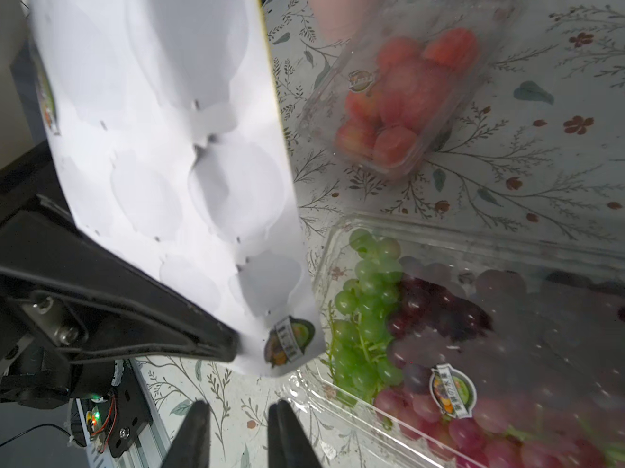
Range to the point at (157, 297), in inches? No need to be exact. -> about 3 inches
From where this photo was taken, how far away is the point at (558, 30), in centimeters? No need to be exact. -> about 34 centimeters
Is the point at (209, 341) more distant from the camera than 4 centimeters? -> yes
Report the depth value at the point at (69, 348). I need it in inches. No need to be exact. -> about 4 inches
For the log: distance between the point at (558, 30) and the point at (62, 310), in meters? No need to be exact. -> about 0.44 meters
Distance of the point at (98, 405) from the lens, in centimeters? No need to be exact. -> about 38 centimeters
